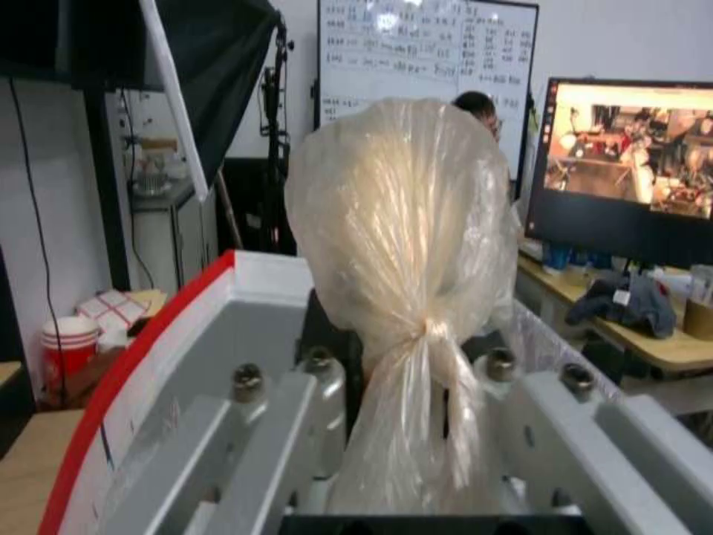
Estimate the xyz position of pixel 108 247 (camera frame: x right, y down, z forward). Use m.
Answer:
(-0.800, -0.046, 1.141)

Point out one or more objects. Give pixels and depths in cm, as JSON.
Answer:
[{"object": "lit monitor", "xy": [632, 142], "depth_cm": 102.4}, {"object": "whiteboard", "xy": [427, 53], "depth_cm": 234.4}]

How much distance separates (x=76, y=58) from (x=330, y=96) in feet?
5.417

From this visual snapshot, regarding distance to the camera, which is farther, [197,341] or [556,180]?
[556,180]

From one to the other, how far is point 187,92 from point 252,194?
152.6 cm

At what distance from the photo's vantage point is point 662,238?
1020 mm

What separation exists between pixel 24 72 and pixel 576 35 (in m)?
3.115

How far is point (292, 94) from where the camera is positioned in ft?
7.682

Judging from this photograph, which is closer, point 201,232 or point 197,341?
point 197,341

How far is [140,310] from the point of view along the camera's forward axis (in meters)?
1.093

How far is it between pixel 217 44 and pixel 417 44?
1.628 meters

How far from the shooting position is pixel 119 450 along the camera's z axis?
0.171 metres

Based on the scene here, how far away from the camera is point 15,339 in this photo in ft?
2.283

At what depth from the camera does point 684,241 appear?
99.8 centimetres

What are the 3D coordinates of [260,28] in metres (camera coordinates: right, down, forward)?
(-0.301, -0.553, 1.109)

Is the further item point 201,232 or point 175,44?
point 201,232

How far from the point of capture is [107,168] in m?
1.102

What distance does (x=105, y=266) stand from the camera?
1180 mm
